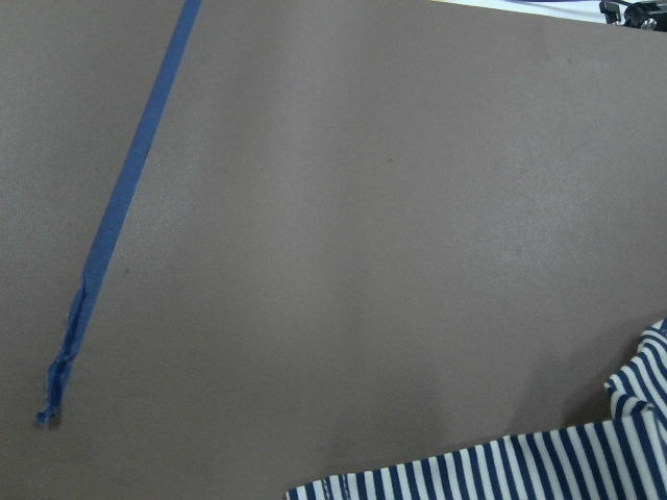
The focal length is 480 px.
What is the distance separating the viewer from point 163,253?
0.214 m

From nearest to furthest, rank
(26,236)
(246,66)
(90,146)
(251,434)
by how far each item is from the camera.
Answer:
1. (251,434)
2. (26,236)
3. (90,146)
4. (246,66)

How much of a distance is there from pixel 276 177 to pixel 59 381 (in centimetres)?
12.6

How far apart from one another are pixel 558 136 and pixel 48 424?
0.264 metres

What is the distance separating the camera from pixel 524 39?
0.276 meters

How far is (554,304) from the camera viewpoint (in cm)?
21.2

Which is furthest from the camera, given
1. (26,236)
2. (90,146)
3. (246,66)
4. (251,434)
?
(246,66)

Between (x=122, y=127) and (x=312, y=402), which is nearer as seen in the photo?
(x=312, y=402)

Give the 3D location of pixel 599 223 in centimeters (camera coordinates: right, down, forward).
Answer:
(12.6, -1.4, 22.9)

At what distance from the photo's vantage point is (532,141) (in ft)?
0.811

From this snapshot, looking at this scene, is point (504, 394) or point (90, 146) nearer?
point (504, 394)

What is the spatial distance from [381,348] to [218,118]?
5.54 inches

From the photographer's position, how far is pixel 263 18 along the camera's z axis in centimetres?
27.5

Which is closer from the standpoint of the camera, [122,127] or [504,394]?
[504,394]

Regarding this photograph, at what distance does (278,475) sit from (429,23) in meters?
0.248

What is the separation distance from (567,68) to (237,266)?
0.692ft

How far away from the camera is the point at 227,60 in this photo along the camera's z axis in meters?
0.261

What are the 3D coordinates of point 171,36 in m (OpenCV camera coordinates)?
(-0.090, -0.119, 0.267)

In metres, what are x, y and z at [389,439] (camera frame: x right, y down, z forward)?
(0.021, 0.072, 0.186)

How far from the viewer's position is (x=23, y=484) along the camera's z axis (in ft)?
0.573

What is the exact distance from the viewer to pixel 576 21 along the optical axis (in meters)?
0.284

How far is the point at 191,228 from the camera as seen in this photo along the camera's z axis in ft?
0.721

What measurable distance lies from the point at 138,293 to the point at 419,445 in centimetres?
13.1
